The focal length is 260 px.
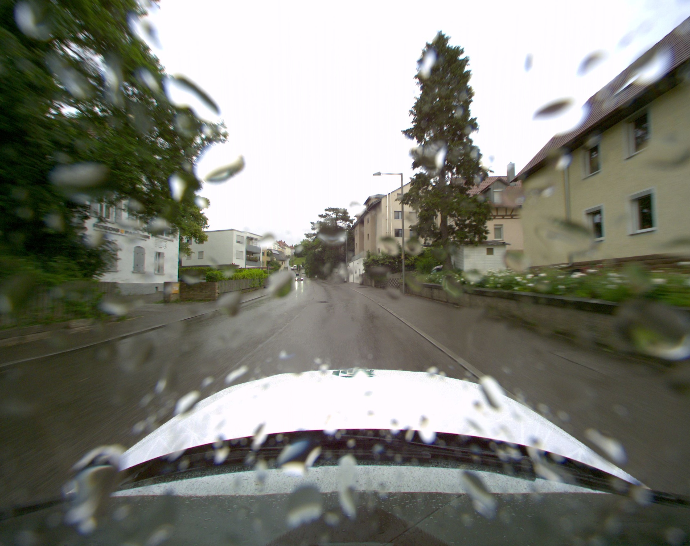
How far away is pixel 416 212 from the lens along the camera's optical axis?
1521 centimetres

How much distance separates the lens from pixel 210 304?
13772 millimetres

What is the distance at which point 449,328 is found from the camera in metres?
6.66

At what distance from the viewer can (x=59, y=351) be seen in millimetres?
5420

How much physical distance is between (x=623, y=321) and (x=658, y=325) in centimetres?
48

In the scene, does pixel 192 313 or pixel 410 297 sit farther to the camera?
pixel 410 297

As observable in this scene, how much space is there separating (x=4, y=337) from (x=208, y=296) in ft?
32.9

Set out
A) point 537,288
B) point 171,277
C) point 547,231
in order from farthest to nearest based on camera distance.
point 171,277
point 547,231
point 537,288

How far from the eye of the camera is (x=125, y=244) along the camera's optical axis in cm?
1934

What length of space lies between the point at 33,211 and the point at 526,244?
20.8 m

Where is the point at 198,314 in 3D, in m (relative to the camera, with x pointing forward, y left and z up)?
(10.51, 6.15, -1.71)

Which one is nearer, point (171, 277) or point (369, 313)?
point (369, 313)

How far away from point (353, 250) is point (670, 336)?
61.0 metres

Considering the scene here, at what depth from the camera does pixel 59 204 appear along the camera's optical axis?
6457 millimetres

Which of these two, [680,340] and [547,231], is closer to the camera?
[680,340]

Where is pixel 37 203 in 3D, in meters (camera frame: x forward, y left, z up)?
(6.10, 7.37, 1.59)

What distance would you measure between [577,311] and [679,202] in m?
7.40

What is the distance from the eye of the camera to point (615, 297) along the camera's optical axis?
4.50m

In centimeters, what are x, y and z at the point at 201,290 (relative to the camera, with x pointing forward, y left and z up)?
(1537, 885, -110)

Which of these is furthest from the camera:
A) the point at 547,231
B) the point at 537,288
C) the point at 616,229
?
the point at 547,231

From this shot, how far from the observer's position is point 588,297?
16.5 feet

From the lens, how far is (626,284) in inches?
172

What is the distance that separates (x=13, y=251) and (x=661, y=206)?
19.0 metres
